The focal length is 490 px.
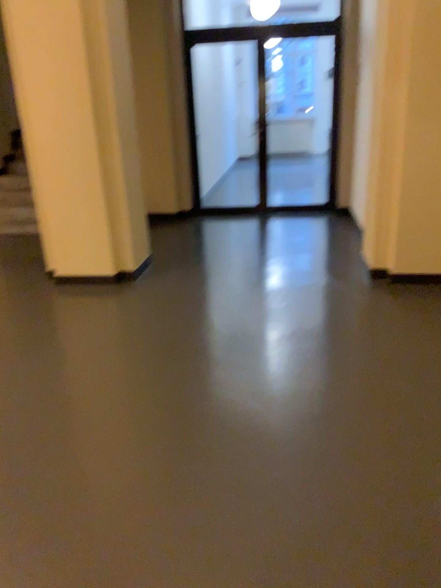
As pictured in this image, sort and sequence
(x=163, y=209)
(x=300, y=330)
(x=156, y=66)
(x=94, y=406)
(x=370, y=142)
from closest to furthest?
(x=94, y=406), (x=300, y=330), (x=370, y=142), (x=156, y=66), (x=163, y=209)

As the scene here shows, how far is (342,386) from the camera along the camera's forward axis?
2.49 metres

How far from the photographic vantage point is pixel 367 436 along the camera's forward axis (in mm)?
2160

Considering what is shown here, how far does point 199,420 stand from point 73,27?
3067 millimetres

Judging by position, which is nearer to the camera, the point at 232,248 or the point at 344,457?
the point at 344,457

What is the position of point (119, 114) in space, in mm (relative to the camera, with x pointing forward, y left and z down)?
(3822, 777, -1342)

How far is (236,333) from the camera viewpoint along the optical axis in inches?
125

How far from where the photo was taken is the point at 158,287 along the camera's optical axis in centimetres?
401

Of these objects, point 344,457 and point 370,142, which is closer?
point 344,457

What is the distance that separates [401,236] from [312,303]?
957 mm

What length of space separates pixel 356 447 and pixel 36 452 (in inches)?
55.4

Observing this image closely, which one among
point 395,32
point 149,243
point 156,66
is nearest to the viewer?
point 395,32

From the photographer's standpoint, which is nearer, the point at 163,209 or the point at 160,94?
the point at 160,94

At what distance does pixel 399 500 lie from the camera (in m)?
1.83

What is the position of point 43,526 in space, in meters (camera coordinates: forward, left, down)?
(1.79, 0.64, 0.87)

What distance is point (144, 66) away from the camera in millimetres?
4043

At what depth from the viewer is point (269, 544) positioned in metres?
1.66

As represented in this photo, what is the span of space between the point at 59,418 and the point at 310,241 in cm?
303

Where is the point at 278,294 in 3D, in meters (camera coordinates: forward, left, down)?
(3.68, -0.44, 0.05)

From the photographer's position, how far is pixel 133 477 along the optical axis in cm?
199

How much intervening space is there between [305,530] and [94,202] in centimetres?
317

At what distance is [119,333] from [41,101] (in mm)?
1917

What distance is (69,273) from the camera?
4285 mm
